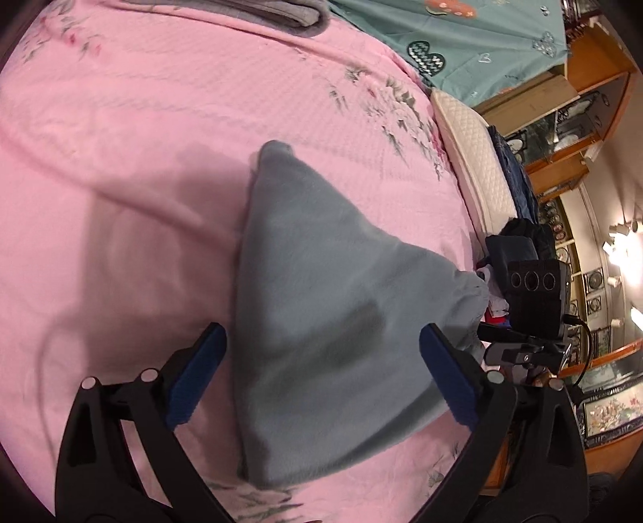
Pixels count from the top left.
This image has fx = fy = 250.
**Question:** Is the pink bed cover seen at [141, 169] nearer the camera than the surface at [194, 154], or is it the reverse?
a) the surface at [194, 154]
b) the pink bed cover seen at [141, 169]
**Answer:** b

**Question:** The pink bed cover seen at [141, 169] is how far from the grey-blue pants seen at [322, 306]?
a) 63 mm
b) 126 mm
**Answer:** b

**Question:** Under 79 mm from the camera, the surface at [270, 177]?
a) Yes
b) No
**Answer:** b

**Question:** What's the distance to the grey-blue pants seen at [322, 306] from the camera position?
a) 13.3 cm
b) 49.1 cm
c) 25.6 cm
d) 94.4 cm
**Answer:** a

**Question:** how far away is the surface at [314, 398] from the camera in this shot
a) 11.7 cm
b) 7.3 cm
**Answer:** a

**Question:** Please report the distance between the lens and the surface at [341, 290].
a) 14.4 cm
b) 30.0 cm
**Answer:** a

